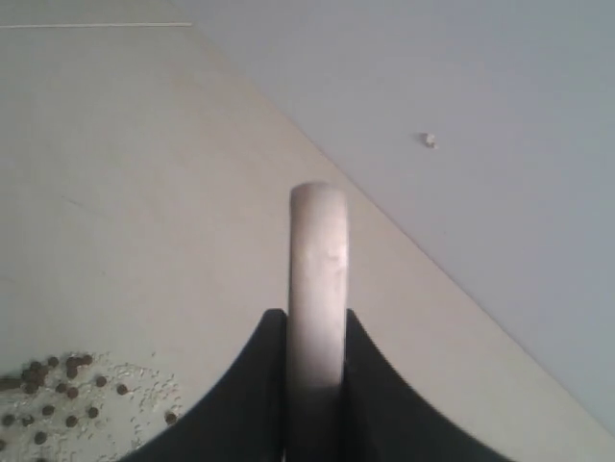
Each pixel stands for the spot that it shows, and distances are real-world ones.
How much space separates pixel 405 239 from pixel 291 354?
0.558m

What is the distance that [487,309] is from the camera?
22.85 inches

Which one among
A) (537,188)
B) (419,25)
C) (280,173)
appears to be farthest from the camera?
(280,173)

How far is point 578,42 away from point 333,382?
0.464m

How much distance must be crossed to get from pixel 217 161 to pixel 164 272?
0.640 feet

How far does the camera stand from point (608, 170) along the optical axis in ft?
1.465

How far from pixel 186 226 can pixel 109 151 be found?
0.141 meters

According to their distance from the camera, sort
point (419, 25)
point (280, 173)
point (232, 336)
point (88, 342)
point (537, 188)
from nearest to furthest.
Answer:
point (88, 342) → point (232, 336) → point (537, 188) → point (419, 25) → point (280, 173)

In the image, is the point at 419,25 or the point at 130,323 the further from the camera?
the point at 419,25

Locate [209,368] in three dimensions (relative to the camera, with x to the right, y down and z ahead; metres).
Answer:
(-0.084, 0.137, 0.419)

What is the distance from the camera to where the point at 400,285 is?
1.859 feet

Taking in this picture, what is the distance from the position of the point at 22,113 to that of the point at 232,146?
249 mm

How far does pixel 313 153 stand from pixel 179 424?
64.1cm

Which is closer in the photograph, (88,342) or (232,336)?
(88,342)

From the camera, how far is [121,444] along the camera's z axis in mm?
356

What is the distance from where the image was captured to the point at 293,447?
87 millimetres

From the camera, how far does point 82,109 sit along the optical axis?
0.602m

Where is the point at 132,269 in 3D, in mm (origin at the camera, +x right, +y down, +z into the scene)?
(-169, 55, 463)

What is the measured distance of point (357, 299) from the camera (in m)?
0.529

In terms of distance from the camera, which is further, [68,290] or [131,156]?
[131,156]

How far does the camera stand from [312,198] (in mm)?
88

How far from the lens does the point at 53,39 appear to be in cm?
68.6

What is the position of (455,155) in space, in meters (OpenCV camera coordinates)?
(0.175, -0.067, 0.555)
